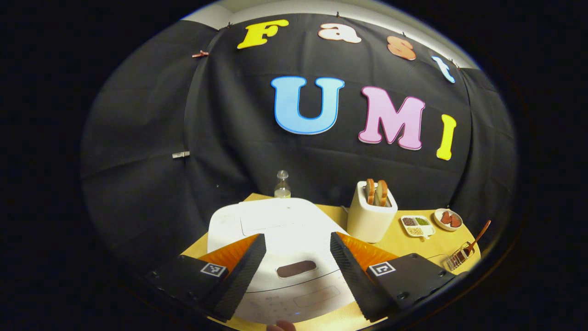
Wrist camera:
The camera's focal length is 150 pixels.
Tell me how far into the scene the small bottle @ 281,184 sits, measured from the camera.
Roughly 516 mm.

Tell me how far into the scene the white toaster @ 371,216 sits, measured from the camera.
Roughly 346 mm.

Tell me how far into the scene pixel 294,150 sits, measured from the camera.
Roughly 639 mm.

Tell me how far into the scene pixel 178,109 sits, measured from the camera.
Roughly 553 mm.

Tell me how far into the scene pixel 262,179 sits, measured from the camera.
Roughly 701 mm.

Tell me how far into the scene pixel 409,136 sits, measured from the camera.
Roughly 517 mm.

